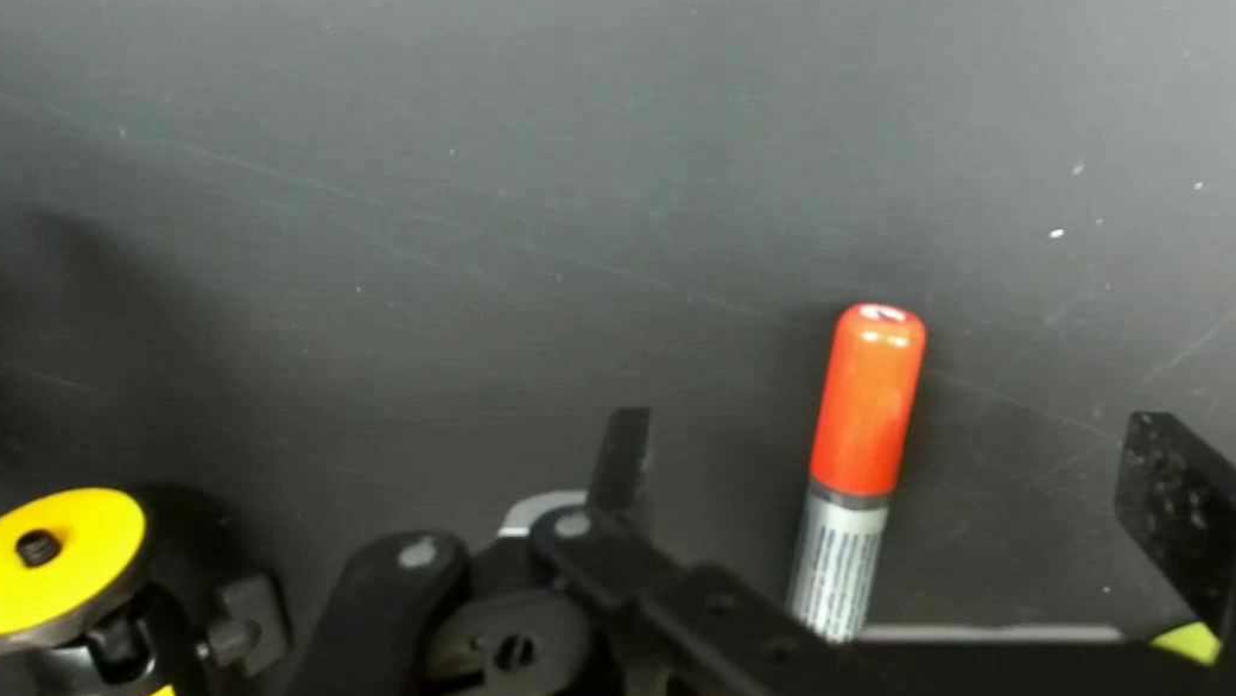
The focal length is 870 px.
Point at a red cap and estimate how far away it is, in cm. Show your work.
Position in the image: (881, 331)
Edge pixels: (847, 493), (886, 307)
Size in pixels = √((886 − 847)² + (493 − 307)²) = 190 px
Real size ≈ 3.9 cm
Depth = focal length × real size ÷ size in pixels = 870 × 3.9 ÷ 190 = 17.9 cm
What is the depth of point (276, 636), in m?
0.203
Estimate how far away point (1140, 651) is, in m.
0.094
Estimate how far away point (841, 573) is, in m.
0.184
